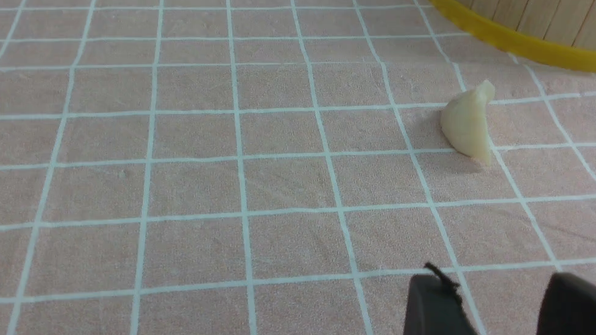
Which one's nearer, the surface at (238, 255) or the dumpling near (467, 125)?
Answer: the surface at (238, 255)
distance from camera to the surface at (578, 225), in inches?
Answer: 11.1 inches
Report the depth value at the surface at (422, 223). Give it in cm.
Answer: 27.6 centimeters
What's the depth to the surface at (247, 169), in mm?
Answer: 293 millimeters
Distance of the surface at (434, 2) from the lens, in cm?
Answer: 43.0 centimeters
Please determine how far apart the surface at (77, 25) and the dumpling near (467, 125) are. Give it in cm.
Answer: 26.7 centimeters
